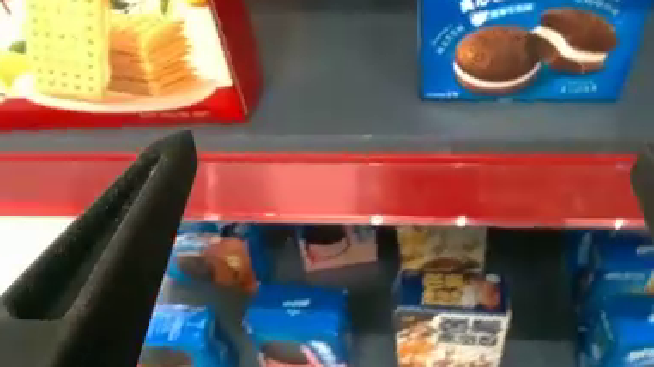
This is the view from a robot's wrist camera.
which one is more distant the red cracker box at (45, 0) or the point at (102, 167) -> The point at (102, 167) is further away.
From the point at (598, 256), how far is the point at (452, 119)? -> Looks like 346 millimeters.
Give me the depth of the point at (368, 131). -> 312 millimeters or so.
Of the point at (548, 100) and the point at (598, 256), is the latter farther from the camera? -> yes
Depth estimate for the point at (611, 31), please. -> That's 277 millimeters.
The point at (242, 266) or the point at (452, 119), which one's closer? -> That would be the point at (452, 119).
